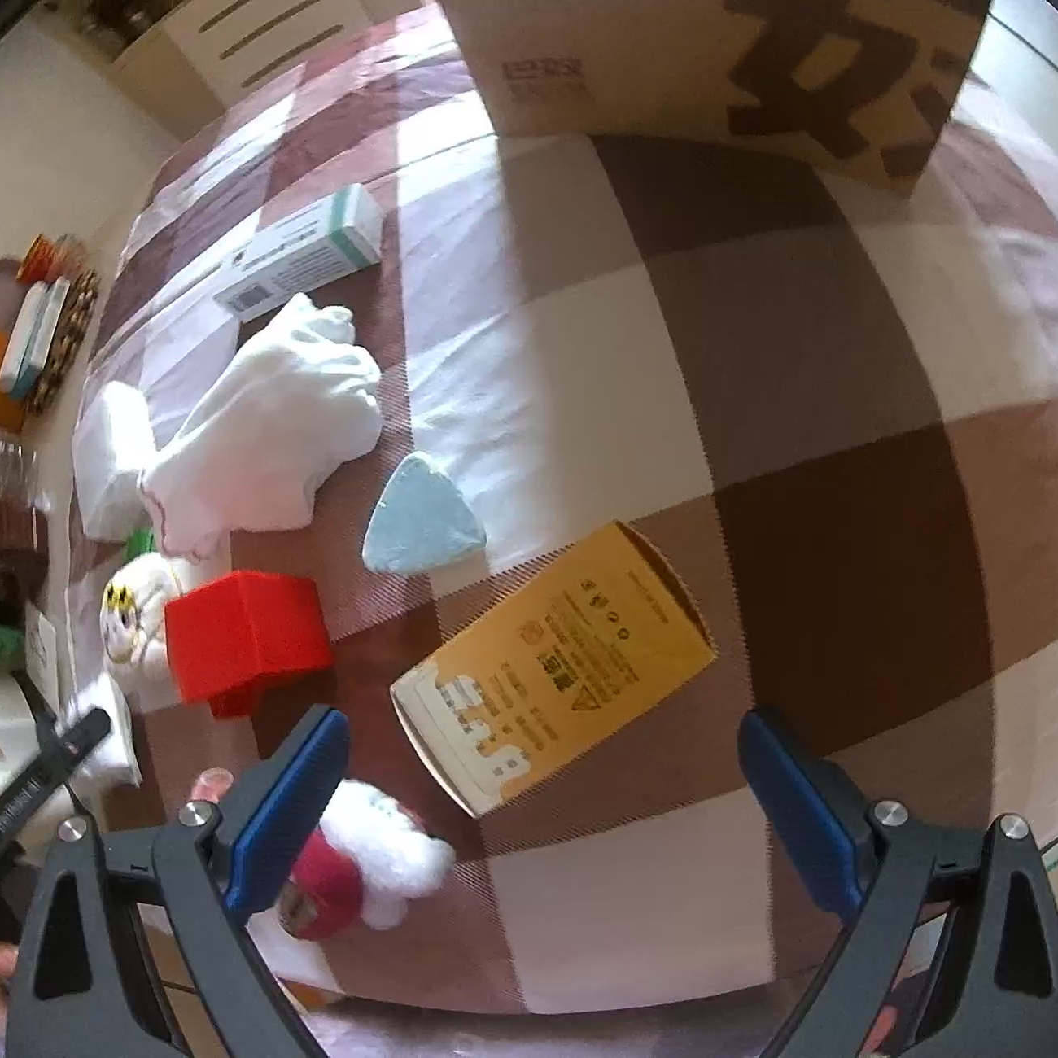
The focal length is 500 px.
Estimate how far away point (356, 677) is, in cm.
18.9
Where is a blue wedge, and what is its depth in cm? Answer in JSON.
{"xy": [421, 517], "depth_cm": 16.2}
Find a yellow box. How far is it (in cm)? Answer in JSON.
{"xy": [560, 666], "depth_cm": 12.5}
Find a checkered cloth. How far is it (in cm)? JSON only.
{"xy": [836, 406], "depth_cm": 15.8}
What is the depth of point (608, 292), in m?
0.180
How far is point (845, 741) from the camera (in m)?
0.148
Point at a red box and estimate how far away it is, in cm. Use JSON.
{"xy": [247, 640], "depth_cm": 14.7}
